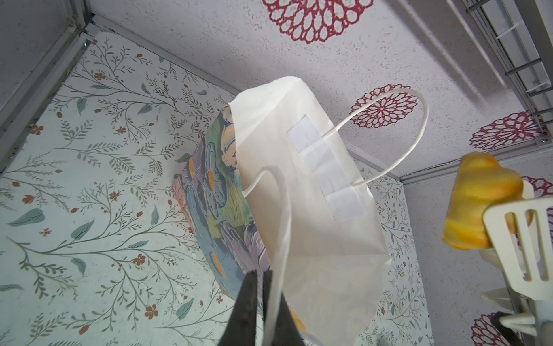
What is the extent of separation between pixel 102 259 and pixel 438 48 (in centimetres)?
72.4

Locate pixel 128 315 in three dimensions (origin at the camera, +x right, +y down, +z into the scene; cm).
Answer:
(-19.7, 20.1, 28.5)

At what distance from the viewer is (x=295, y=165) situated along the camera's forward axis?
253mm

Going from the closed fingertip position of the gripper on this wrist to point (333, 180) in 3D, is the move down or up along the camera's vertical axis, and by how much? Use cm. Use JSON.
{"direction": "up", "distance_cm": 4.1}

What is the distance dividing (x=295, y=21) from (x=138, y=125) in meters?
0.367

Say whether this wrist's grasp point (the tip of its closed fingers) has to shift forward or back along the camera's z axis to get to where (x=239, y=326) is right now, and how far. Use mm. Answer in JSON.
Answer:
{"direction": "back", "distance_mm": 33}

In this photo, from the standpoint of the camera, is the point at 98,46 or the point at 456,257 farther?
the point at 456,257

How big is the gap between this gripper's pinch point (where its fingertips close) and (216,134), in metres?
0.114

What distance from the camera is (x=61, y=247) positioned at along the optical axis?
0.886 ft

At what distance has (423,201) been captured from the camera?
82.3cm

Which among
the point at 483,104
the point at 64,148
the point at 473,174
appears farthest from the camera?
the point at 483,104

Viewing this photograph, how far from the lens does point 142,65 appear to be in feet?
1.344

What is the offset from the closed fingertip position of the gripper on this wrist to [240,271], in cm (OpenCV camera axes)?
(-2.1, 4.6, 10.7)

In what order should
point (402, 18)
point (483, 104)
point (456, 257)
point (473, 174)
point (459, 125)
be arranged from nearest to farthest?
point (473, 174)
point (402, 18)
point (483, 104)
point (459, 125)
point (456, 257)

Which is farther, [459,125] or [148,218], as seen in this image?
[459,125]

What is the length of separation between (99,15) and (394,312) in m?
1.053

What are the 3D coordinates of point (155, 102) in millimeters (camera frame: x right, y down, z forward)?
(-220, -134, 400)

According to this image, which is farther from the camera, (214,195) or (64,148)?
(64,148)

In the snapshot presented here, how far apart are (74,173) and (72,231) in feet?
0.277

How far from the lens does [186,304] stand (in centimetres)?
32.5

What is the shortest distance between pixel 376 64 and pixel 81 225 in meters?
0.644

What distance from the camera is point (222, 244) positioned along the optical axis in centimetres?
22.9

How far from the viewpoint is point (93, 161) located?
319mm

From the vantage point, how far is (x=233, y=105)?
0.184 metres

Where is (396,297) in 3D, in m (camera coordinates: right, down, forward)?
(0.424, 0.369, 0.601)

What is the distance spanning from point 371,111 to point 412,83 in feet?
0.371

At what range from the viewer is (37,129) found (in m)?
0.294
